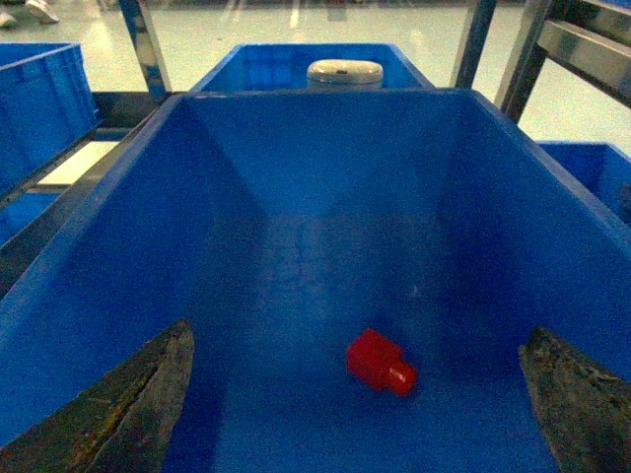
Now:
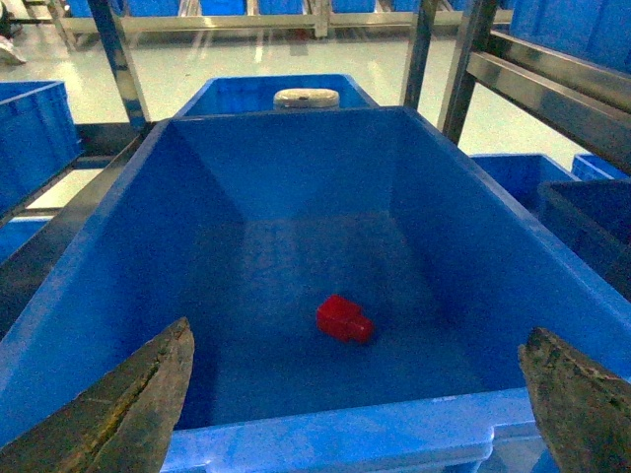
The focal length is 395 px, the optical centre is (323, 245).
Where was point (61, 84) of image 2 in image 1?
[76, 46]
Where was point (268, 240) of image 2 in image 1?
[292, 243]
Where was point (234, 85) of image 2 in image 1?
[264, 53]
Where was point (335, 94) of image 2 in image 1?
[378, 67]
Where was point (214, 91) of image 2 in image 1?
[241, 59]
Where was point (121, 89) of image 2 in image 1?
[140, 53]
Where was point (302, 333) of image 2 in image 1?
[326, 373]
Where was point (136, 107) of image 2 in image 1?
[155, 75]
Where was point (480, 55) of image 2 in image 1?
[557, 24]
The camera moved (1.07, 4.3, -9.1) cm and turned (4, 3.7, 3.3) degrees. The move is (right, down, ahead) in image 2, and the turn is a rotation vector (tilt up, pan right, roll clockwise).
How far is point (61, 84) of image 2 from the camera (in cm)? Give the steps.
Same point in image 1: (76, 46)
Lens distortion: small
With the camera's turn undone = (76, 46) rotated by (-4, -3.7, -3.3) degrees = (37, 87)
Shift in x = 37 - 61 = -24 px
Pixels from centre = 37 - 323 = -286 px
Depth = (focal length × move right - pixels from centre × move ahead) / shift = (395 × 1.07 - (-286) × (-9.1)) / (-24) = (422.65 - 2602.6) / (-24) = -2179.95 / (-24) = 90.8 cm
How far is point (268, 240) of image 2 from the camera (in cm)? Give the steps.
Same point in image 1: (292, 243)
Lens distortion: small
With the camera's turn undone = (292, 243) rotated by (-4, -3.7, -3.3) degrees = (267, 273)
Shift in y = 273 - 240 = 33 px
Pixels from centre = 273 - 245 = 28 px
Depth = (focal length × move down - pixels from centre × move ahead) / shift = (395 × 4.3 - 28 × (-9.1)) / 33 = (1698.5 - (-254.8)) / 33 = 1953.3 / 33 = 59.2 cm
